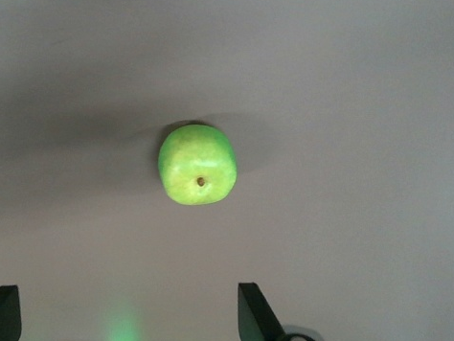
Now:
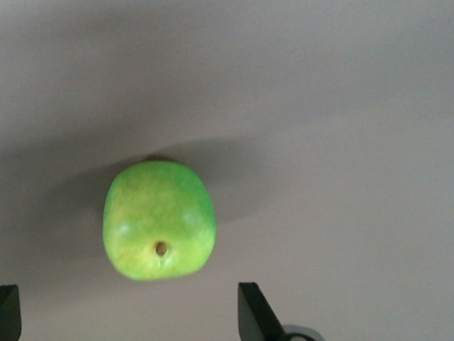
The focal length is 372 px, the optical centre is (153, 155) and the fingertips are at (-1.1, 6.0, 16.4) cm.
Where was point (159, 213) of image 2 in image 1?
[204, 156]
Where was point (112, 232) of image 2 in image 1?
[171, 167]
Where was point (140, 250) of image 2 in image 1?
[188, 181]
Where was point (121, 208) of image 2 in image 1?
[179, 152]
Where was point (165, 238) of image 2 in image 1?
[205, 174]
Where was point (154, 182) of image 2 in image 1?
[201, 136]
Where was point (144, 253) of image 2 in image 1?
[190, 183]
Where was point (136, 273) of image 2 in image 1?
[181, 198]
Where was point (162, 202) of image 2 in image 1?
[206, 149]
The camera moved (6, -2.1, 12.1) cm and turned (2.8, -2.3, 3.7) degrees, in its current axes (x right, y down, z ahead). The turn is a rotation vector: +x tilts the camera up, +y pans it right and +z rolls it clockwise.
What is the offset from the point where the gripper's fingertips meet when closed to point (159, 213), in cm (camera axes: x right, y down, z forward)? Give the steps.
In image 1: (204, 156)
Lens distortion: small
With the camera's turn undone = (204, 156) rotated by (-2.8, 2.3, -3.7) degrees = (220, 170)
Parallax in x = 220 − 159 = 61 px
Pixels from centre = 220 − 153 = 67 px
Depth = (focal length × move right − pixels from centre × move ahead) ÷ parallax = (372 × 6 − 67 × 12.1) ÷ 61 = (2232 − 810.7) ÷ 61 = 1421.3 ÷ 61 = 23.3 cm
Right of the camera = (x − centre x) × depth ÷ focal length = (159 − 153) × 23.3 ÷ 372 = 0.4 cm
Down from the camera = (y − centre y) × depth ÷ focal length = (213 − 155) × 23.3 ÷ 372 = 3.6 cm
From the fingertips = (right, down, depth) − fingertips = (0.4, 3.6, 23.3) − (-1.1, 6.0, 16.4) = (1.5, -2.4, 6.9) cm
Between the fingers? no
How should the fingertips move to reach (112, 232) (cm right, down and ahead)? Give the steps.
In image 1: (171, 167)
Lens distortion: small
With the camera's turn undone = (171, 167) rotated by (-2.8, 2.3, -3.7) degrees = (187, 184)
Parallax in x = 187 − 112 = 75 px
Pixels from centre = 187 − 153 = 34 px
Depth = (focal length × move right − pixels from centre × move ahead) ÷ parallax = (372 × 6 − 34 × 12.1) ÷ 75 = (2232 − 411.4) ÷ 75 = 1820.6 ÷ 75 = 24.3 cm
Right of the camera = (x − centre x) × depth ÷ focal length = (112 − 153) × 24.3 ÷ 372 = -2.7 cm
Down from the camera = (y − centre y) × depth ÷ focal length = (232 − 155) × 24.3 ÷ 372 = 5.0 cm
From the fingertips = (right, down, depth) − fingertips = (-2.7, 5.0, 24.3) − (-1.1, 6.0, 16.4) = (-1.6, -1.0, 7.9) cm
Between the fingers? no
